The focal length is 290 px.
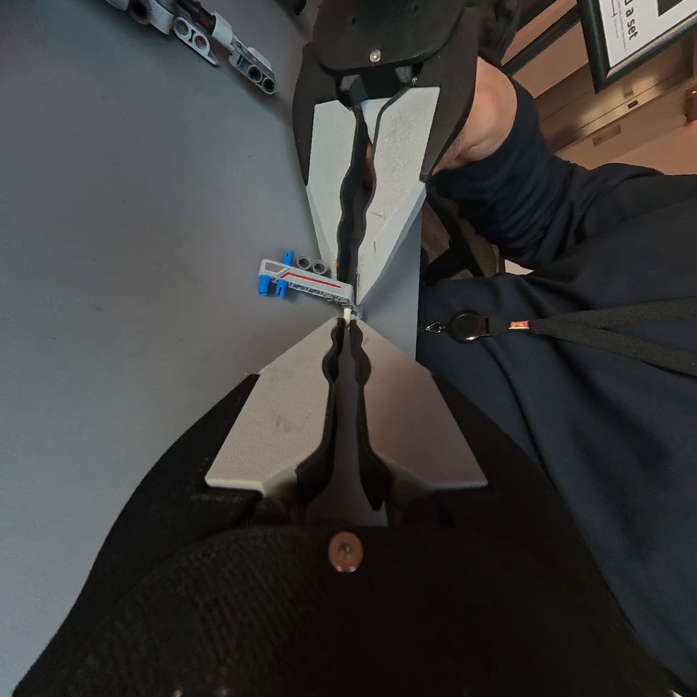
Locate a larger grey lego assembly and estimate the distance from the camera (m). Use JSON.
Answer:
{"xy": [226, 37], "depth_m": 0.139}

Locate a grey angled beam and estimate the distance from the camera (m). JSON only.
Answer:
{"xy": [306, 283], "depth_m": 0.142}

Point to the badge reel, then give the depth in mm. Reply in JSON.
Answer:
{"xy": [467, 326], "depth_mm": 273}

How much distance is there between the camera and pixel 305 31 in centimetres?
21.3

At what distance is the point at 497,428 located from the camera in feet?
0.254

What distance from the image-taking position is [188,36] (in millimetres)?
135

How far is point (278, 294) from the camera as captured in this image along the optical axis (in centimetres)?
14.2

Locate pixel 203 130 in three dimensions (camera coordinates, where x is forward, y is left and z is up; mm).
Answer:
(137, 68, 102)

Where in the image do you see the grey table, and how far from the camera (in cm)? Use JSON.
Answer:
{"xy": [113, 226], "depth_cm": 10.4}

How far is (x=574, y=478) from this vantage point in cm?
21.2

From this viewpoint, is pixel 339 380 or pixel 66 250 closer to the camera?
pixel 66 250

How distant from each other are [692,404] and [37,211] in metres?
0.345

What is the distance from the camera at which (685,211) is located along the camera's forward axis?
0.259 metres

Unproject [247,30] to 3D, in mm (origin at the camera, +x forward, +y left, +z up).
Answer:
(171, 59, 186)

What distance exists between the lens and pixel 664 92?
3.942m

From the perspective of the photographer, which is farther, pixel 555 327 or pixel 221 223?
pixel 555 327

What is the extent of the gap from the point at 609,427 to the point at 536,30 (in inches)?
199.18

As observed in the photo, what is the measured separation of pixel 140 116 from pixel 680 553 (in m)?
0.354

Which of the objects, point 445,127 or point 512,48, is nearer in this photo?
point 445,127

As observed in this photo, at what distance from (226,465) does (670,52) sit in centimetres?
662.5

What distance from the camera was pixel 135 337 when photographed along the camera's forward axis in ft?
0.332

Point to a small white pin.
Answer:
[346,313]
